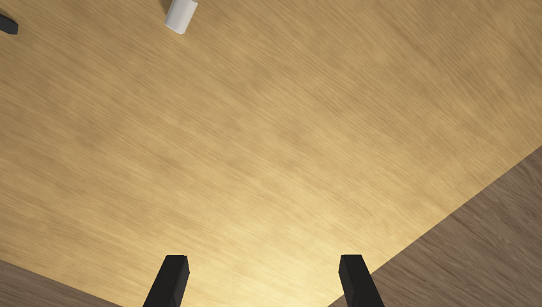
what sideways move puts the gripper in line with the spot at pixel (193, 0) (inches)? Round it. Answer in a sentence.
The left/right gap between the gripper fingers and the spot at pixel (193, 0) measures 3 inches left.
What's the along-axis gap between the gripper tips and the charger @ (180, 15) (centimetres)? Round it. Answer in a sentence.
Along the tool axis, the charger @ (180, 15) sits beyond the tool tip by 28 centimetres.
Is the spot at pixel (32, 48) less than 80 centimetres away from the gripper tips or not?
yes
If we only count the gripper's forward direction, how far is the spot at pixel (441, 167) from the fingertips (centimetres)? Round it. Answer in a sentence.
Ignoring sideways offset, the spot at pixel (441, 167) is ahead of the fingertips along the gripper's axis by 30 centimetres.
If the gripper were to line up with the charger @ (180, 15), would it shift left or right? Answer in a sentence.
The side of the gripper that the charger @ (180, 15) is on is the left.
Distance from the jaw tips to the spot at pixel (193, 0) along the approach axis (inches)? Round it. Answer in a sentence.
Counting only the direction the gripper points, the spot at pixel (193, 0) is ahead of the jaw tips by 11 inches.
